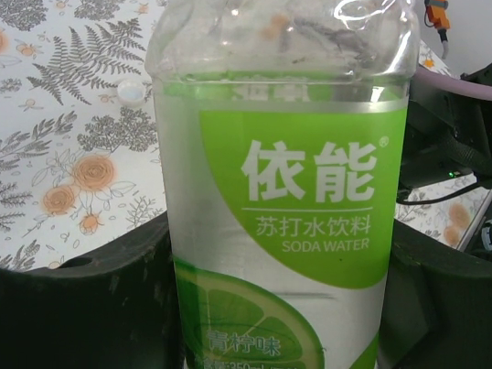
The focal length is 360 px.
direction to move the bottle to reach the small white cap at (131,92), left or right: left
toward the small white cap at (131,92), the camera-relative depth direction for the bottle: farther
